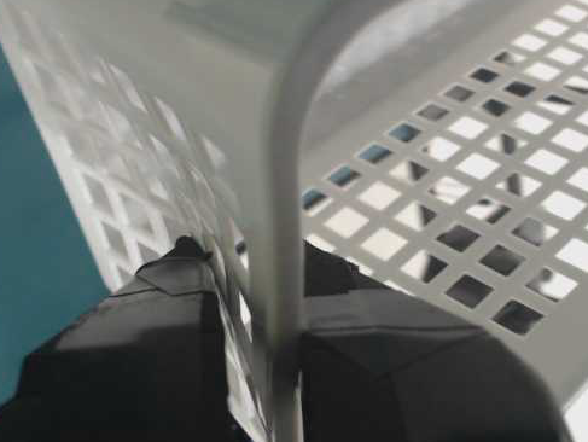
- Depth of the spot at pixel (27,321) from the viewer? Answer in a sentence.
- The camera is 26.1 inches from the spot at pixel (27,321).
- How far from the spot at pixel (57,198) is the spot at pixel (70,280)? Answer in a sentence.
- That's roughly 3.1 inches.
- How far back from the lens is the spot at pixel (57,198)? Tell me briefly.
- About 25.7 inches.
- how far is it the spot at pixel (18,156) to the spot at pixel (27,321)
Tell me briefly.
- Estimated: 5.8 inches.
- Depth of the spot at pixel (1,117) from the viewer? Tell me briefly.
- 23.6 inches, roughly.
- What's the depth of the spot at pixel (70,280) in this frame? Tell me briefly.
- Roughly 26.9 inches from the viewpoint.
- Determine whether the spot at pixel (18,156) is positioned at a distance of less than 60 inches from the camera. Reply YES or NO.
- YES.
